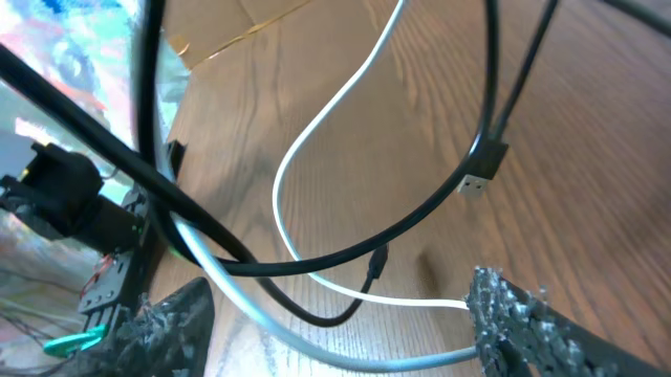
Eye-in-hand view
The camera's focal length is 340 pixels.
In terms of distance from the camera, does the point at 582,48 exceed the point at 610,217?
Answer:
yes
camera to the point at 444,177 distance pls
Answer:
approximately 32.6 cm
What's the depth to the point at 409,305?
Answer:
approximately 26.7 cm
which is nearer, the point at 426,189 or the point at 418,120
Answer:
the point at 426,189
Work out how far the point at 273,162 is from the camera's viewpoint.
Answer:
approximately 46.3 cm
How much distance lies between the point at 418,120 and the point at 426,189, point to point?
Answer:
approximately 9.9 cm
